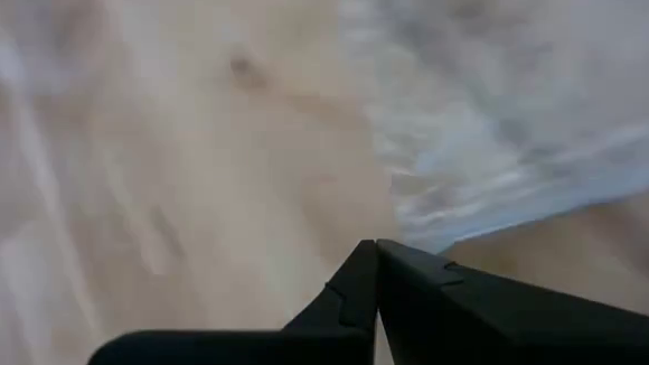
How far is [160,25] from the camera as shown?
0.179 metres

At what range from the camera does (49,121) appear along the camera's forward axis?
0.689ft

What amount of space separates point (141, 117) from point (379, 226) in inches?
5.04

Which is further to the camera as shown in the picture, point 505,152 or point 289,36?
point 289,36

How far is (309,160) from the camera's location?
0.420 ft

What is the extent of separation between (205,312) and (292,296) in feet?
0.129

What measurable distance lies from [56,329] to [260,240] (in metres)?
0.125

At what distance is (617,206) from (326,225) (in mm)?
80

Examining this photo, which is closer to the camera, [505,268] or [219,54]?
[505,268]

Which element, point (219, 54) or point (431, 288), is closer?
point (431, 288)

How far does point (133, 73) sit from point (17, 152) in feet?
0.334

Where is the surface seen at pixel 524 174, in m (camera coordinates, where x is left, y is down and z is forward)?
(-0.055, -0.002, 0.097)

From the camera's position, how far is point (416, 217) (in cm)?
10.8

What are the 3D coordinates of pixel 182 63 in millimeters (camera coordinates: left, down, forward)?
(64, -54, 167)

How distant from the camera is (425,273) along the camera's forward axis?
0.072 meters

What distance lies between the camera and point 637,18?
0.298 ft

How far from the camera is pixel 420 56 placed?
116 millimetres

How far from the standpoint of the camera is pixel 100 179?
18.0cm

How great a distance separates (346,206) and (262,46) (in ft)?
0.247

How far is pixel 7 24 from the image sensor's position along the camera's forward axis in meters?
0.253

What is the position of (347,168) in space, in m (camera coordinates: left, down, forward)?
(-0.008, -0.005, 0.121)

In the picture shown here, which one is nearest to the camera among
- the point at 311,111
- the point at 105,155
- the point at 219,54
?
the point at 311,111

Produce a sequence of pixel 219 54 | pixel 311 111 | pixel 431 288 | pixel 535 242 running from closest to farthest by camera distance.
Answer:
pixel 431 288
pixel 535 242
pixel 311 111
pixel 219 54
